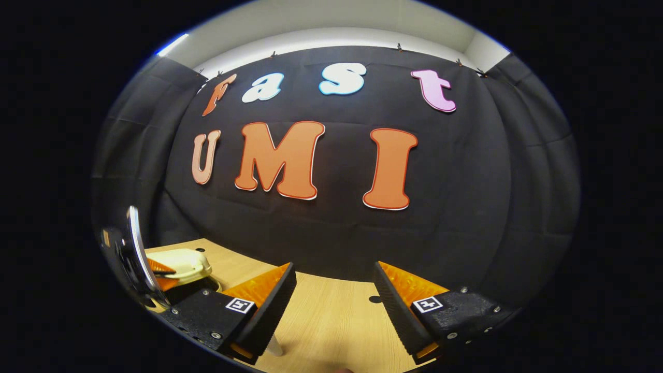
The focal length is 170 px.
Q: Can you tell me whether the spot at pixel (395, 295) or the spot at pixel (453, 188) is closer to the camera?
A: spot at pixel (395, 295)
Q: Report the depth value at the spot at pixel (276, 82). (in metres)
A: 0.586
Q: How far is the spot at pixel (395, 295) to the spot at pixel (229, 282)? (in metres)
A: 0.644
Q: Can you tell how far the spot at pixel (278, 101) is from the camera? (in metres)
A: 0.575
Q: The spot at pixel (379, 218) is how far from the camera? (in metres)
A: 0.532
